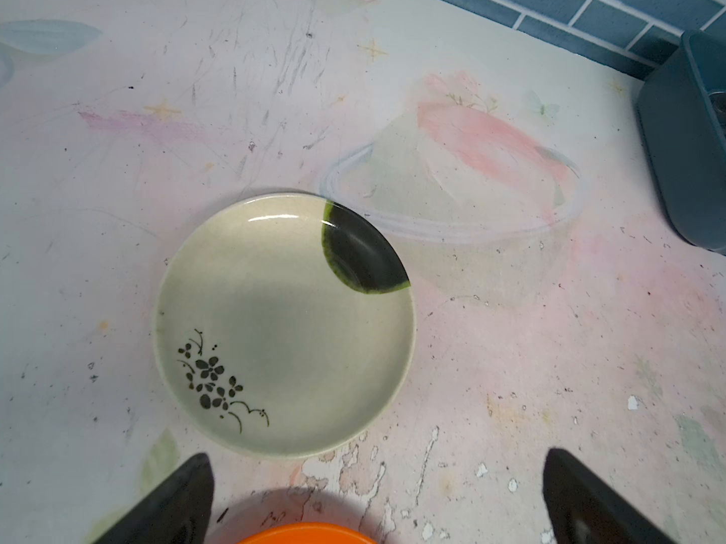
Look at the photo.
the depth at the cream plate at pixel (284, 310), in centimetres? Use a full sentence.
The cream plate at pixel (284, 310) has a depth from the camera of 22.0cm.

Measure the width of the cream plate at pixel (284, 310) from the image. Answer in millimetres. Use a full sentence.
The physical width of the cream plate at pixel (284, 310) comes out to 152mm.

